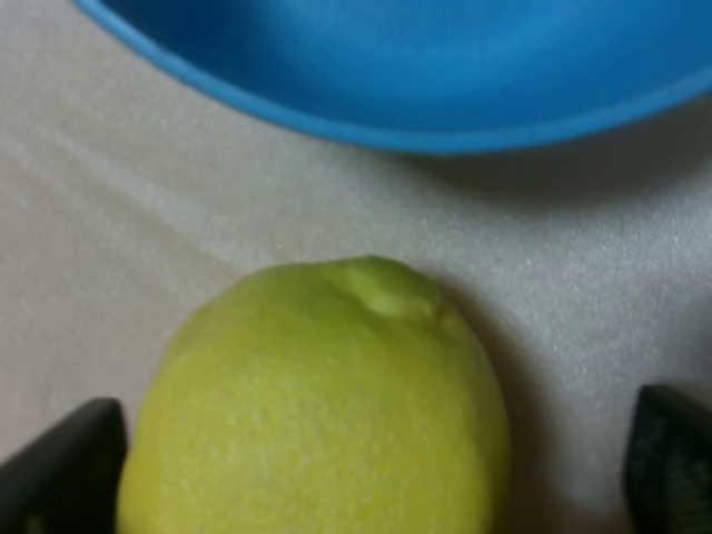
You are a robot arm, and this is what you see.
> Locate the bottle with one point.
not in frame
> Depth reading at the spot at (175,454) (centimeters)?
8.2
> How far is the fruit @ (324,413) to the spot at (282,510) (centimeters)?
1.2
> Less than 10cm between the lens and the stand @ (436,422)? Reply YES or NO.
can't see any stand
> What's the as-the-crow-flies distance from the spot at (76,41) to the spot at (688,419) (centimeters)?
12.0
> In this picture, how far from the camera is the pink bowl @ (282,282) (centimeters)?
not in the image
